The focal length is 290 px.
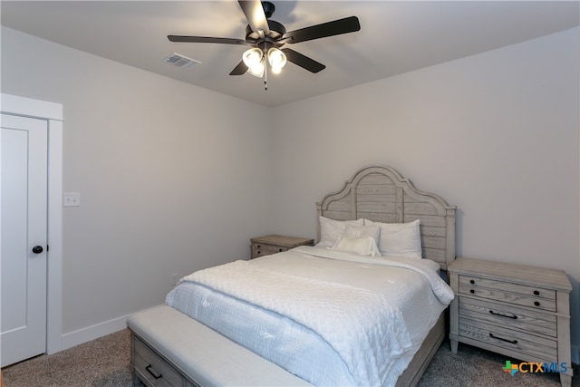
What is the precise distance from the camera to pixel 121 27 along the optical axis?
2.24 meters

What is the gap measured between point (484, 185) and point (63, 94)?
12.6 feet

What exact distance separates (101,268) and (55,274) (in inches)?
13.5

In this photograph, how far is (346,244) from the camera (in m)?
2.94

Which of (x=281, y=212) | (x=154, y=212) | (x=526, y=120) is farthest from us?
(x=281, y=212)

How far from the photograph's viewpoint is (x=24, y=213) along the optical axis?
7.73 feet

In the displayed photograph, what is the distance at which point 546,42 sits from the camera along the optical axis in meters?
2.38

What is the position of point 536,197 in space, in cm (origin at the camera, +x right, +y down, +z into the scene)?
(206, 3, 242)

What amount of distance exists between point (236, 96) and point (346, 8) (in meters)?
2.18

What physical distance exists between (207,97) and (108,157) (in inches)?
53.9

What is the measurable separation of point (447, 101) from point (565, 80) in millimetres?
852

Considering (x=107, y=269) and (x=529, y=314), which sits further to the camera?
(x=107, y=269)

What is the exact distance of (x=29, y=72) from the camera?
2.36 metres

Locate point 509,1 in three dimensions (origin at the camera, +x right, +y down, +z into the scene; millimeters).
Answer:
(1452, -1270, 1914)

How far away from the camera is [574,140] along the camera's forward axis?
2283 mm

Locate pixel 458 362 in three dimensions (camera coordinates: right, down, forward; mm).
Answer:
(1327, 1331, 2287)

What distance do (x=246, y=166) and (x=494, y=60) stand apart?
117 inches

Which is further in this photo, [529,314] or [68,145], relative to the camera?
[68,145]

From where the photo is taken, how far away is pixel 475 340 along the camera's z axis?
91.0 inches

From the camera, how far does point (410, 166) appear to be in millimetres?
3107

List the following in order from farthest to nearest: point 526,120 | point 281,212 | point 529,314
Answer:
point 281,212
point 526,120
point 529,314

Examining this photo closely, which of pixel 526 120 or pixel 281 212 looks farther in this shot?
pixel 281 212

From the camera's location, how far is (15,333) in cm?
230
